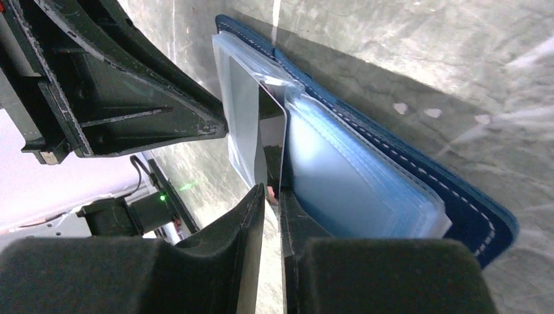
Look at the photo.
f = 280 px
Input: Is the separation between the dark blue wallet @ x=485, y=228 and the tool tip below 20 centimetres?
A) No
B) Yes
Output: B
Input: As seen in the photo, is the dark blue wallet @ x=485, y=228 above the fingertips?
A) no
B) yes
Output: A
